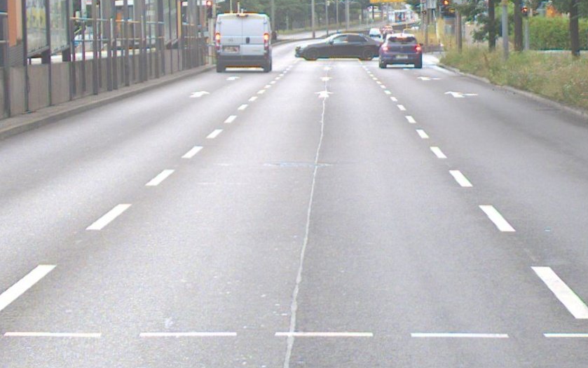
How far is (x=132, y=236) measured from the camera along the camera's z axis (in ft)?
61.4

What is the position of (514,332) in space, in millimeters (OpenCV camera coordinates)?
(1174, 786, 12818)

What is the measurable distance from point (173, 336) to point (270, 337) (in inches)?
19.9

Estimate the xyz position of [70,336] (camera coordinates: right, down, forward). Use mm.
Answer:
(-1162, 789, 12566)

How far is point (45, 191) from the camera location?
23842 mm

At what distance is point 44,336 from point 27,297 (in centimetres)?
187

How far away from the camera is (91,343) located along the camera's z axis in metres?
12.2

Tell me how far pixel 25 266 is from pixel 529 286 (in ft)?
11.6

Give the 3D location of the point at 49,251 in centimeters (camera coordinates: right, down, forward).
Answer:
(-178, 49, 1752)

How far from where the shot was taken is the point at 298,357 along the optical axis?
11815 mm

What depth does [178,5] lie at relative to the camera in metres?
74.4

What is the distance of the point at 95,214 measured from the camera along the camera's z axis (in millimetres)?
20990

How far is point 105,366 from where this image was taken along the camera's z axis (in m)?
11.4

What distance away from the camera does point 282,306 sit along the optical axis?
46.6 feet

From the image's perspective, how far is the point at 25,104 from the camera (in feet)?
132
